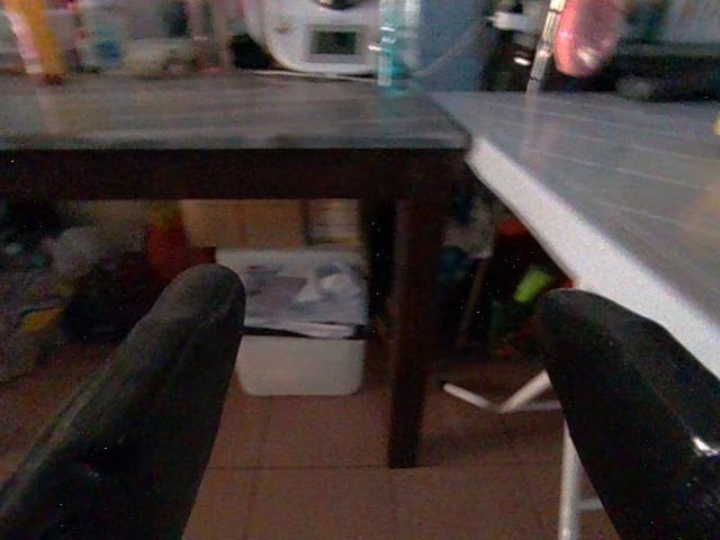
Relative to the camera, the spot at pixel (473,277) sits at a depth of 108.9 centimeters.
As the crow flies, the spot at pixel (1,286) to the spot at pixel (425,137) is 108.0 centimeters.
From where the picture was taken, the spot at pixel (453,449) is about 99.2 centimeters away.
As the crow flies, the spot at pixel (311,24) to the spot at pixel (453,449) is 91.5 centimeters.
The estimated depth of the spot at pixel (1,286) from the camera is 107.4 centimeters.
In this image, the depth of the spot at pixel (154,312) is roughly 7.9 centimeters.
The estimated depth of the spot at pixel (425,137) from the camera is 55.6 centimeters.
